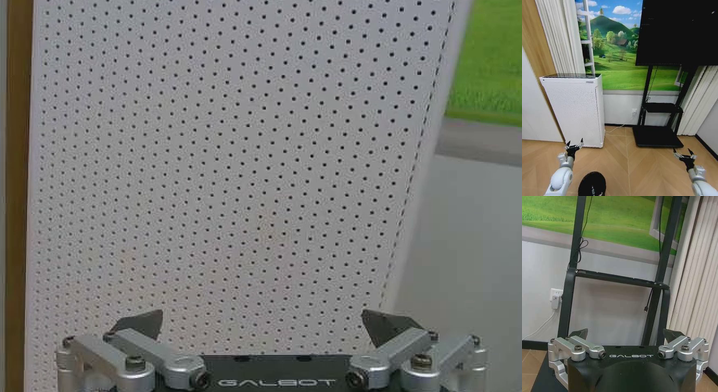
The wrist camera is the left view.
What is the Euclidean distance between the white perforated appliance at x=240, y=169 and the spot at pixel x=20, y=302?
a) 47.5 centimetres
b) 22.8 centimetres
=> a) 47.5 centimetres
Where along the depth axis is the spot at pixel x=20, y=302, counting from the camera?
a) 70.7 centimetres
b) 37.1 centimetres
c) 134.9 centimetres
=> a) 70.7 centimetres
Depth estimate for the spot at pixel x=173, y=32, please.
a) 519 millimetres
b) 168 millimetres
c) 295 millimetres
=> a) 519 millimetres
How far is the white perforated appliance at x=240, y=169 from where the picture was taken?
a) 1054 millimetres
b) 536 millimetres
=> b) 536 millimetres
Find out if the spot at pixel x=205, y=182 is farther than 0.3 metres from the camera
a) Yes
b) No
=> a) Yes
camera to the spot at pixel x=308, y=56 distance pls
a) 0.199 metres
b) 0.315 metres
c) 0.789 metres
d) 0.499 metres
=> d) 0.499 metres
